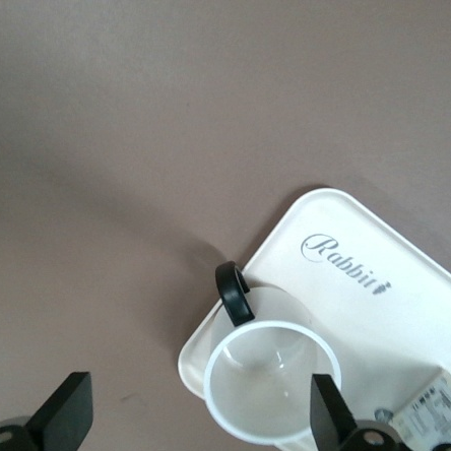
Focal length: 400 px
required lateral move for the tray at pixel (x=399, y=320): right
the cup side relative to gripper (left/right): right
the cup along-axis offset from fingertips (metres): 0.187
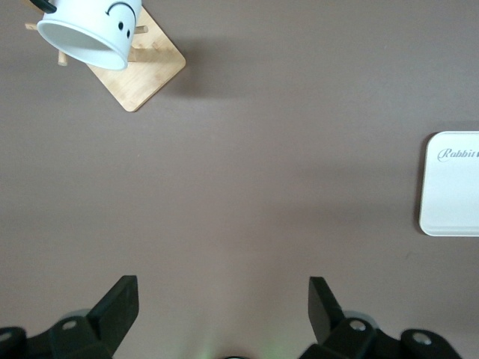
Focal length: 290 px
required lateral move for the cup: left
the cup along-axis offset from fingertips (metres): 0.145
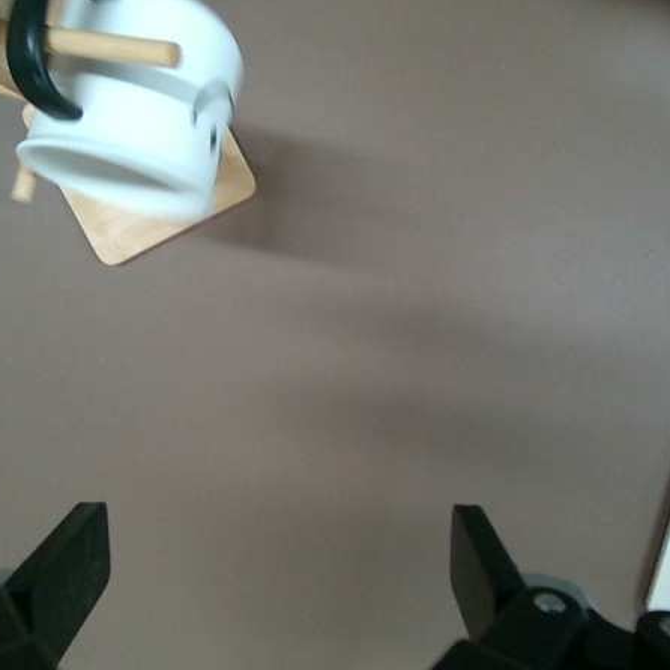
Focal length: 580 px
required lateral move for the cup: left
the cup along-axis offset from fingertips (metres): 0.092
